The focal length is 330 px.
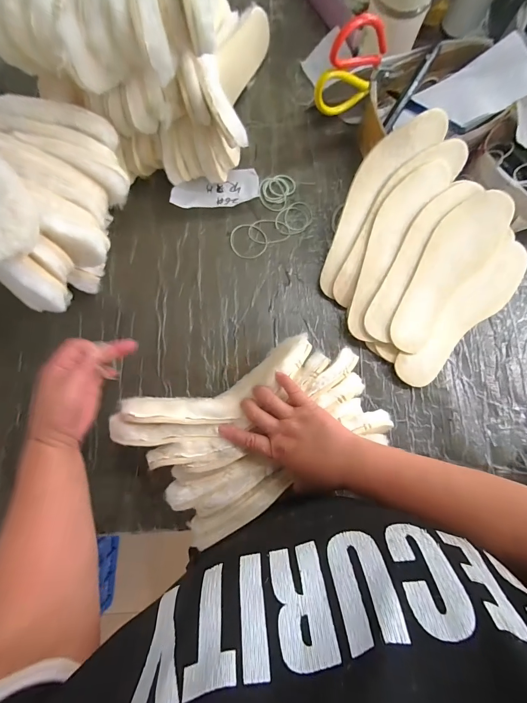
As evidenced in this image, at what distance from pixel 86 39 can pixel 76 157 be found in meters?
0.113

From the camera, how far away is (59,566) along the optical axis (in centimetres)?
31.7

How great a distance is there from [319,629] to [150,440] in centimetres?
27.2

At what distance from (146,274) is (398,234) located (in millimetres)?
394

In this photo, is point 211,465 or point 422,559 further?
point 211,465

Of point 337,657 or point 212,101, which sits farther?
point 212,101

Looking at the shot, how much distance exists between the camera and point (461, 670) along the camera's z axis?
0.537ft

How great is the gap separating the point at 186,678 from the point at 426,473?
245 millimetres

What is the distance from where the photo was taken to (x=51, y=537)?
32.3cm

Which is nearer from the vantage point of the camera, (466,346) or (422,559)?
(422,559)

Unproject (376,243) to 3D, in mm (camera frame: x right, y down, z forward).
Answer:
(167, -159, 492)

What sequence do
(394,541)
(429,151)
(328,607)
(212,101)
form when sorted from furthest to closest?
(429,151)
(212,101)
(394,541)
(328,607)

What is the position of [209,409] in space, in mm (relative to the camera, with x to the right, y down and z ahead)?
(-67, 72, 417)

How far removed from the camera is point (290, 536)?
10.01 inches

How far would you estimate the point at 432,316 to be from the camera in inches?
19.65

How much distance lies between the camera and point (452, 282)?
49.7 cm

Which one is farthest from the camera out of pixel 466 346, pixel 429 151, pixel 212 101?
pixel 466 346

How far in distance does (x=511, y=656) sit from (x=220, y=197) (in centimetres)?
58.4

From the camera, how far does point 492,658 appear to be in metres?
0.164

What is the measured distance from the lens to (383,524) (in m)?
0.245

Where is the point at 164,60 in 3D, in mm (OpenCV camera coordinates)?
(-100, -294, 336)

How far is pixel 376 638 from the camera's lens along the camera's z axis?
0.178m

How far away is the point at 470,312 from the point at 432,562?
0.406m
